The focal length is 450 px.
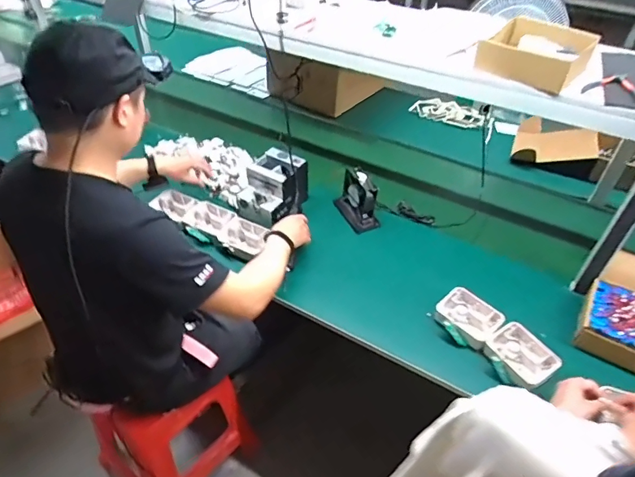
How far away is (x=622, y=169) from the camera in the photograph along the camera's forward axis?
49.20 inches

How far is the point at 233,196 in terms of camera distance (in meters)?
1.332

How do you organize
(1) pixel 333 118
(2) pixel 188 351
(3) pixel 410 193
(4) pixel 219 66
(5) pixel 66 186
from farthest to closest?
(4) pixel 219 66
(1) pixel 333 118
(3) pixel 410 193
(2) pixel 188 351
(5) pixel 66 186

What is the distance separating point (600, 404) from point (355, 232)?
68.3 centimetres

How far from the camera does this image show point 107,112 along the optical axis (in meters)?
0.762

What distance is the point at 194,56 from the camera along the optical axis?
2.004 m

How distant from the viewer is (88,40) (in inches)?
28.17

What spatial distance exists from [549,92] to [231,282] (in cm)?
76.4

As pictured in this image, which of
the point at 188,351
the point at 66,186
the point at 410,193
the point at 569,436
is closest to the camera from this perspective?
the point at 569,436

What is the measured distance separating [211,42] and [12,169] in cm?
139.7

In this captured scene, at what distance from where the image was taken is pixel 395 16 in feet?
4.412

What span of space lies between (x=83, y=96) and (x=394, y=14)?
38.19 inches

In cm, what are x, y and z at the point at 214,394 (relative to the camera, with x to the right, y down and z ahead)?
(-30.3, 45.9, 132.5)

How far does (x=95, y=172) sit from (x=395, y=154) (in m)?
1.047

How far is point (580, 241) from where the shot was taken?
1.368 meters

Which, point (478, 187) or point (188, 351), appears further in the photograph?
point (478, 187)

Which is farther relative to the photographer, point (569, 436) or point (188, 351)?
point (188, 351)

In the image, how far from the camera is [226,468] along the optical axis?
1456mm

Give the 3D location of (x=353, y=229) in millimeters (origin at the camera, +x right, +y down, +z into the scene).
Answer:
(103, -25, 1273)

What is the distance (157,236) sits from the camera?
31.34 inches

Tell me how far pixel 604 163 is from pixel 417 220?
0.586 meters

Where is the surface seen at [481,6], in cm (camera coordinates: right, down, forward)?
(62.8, -88.8, 172.8)

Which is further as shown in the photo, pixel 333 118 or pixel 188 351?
pixel 333 118
